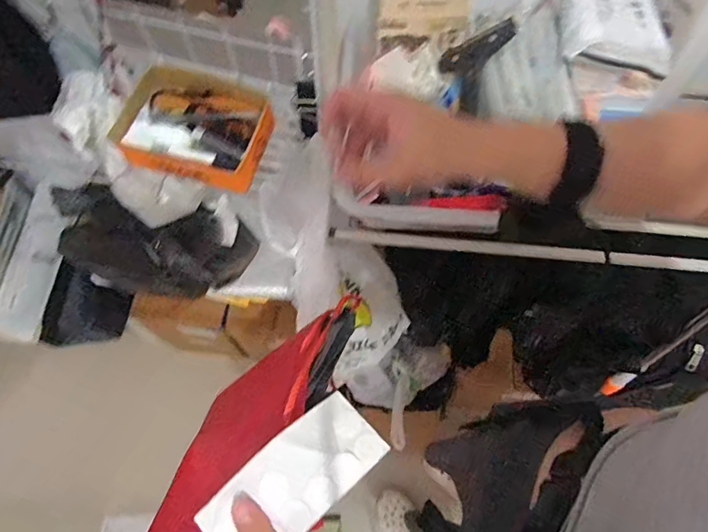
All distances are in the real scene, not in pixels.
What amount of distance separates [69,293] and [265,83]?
0.691 m

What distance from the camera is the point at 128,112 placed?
23.49 inches

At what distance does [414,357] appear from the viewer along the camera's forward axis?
1.179 m

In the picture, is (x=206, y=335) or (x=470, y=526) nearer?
(x=470, y=526)

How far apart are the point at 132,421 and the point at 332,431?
1456mm

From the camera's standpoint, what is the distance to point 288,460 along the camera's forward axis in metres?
0.298

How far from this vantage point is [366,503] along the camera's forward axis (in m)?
1.284

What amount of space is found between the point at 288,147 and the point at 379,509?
3.501 feet

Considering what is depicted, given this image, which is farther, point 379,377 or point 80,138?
point 379,377

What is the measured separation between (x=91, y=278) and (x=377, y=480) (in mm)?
929

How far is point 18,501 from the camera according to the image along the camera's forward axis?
4.290 ft

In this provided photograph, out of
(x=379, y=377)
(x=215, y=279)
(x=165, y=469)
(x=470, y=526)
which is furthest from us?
(x=165, y=469)

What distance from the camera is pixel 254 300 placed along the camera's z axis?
981mm

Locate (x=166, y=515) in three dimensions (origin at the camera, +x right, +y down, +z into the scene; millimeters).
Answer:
(-162, 215, 388)

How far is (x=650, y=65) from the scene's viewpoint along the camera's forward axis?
1.778 feet

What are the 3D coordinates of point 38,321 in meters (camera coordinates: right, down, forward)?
(-0.735, 0.130, 1.050)

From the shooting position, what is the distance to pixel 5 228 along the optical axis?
109.3cm

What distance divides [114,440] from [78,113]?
1222mm

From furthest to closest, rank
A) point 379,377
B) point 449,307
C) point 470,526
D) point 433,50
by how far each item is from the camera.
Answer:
point 379,377 > point 449,307 > point 433,50 > point 470,526

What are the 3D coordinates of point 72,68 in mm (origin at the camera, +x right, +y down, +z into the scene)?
(-398, -279, 638)

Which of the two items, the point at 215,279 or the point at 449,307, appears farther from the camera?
the point at 215,279

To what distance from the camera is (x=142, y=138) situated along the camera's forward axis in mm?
568

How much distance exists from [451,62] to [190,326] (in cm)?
95.2
